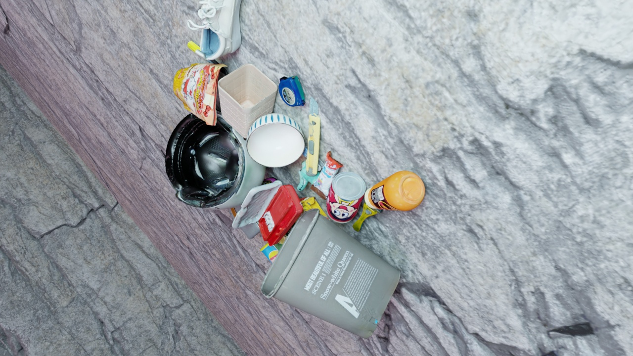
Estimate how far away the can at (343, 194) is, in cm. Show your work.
Endpoints: (345, 172), (345, 223)
Real span ≈ 10.0 cm
Apparent span = 223 − 172 = 51 px
Focal length ≈ 450 px
Distance from the camera = focal length × real span / apparent span = 450 × 10.0 / 51 = 88.2 cm
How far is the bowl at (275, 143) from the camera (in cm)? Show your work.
Endpoints: (246, 142), (305, 142)
Real span ≈ 11.7 cm
Apparent span = 305 − 246 = 59 px
Distance from the camera = focal length × real span / apparent span = 450 × 11.7 / 59 = 89.2 cm
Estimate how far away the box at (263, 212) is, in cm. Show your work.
Endpoints: (288, 184), (250, 238)
Real span ≈ 14.9 cm
Apparent span = √((288 − 250)² + (238 − 184)²) = 66 px
Distance from the camera = focal length × real span / apparent span = 450 × 14.9 / 66 = 101.6 cm
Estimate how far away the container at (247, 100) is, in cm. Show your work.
Endpoints: (223, 118), (266, 75)
Real span ≈ 12.4 cm
Apparent span = √((266 − 223)² + (118 − 75)²) = 61 px
Distance from the camera = focal length × real span / apparent span = 450 × 12.4 / 61 = 91.5 cm
